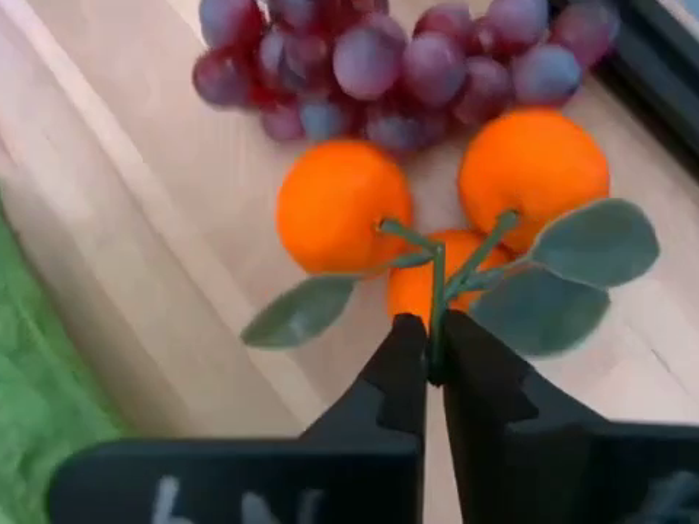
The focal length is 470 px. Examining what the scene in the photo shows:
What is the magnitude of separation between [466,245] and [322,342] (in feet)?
0.204

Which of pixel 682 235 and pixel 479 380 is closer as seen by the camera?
pixel 479 380

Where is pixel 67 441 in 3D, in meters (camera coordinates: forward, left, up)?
(0.140, 0.081, -0.052)

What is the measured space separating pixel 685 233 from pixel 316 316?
0.385ft

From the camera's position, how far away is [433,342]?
0.295 feet

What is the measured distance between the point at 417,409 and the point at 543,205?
74 millimetres

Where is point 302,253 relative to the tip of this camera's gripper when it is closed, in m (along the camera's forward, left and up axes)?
(0.025, 0.029, 0.021)

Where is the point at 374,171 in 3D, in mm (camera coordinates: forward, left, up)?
(130, -7, 25)

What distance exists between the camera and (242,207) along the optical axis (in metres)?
0.176

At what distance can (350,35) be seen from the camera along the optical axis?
120 millimetres

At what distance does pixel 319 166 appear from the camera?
0.432ft

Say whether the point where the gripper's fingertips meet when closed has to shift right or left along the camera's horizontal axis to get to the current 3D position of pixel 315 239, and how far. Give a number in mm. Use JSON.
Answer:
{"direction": "left", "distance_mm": 25}

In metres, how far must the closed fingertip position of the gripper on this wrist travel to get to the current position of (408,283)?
0.034

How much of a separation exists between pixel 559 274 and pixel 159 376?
144 mm

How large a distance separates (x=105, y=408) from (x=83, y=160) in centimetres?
9.8

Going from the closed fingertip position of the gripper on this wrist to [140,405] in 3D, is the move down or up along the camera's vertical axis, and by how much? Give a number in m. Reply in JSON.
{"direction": "down", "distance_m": 0.035}

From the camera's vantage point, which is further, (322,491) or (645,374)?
(645,374)

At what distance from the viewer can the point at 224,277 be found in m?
0.176

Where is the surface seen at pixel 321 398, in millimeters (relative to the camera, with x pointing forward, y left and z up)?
(164, 10, -47)

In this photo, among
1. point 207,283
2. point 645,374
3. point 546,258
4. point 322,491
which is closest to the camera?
point 322,491

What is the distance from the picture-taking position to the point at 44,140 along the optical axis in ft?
0.646

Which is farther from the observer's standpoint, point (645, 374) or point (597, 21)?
point (645, 374)

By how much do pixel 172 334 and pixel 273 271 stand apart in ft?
0.149

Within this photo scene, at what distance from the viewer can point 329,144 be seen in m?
0.136

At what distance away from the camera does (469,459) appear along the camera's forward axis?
0.234 feet

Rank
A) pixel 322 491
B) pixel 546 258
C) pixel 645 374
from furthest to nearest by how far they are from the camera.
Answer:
pixel 645 374
pixel 546 258
pixel 322 491

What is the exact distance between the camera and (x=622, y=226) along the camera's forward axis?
0.364ft
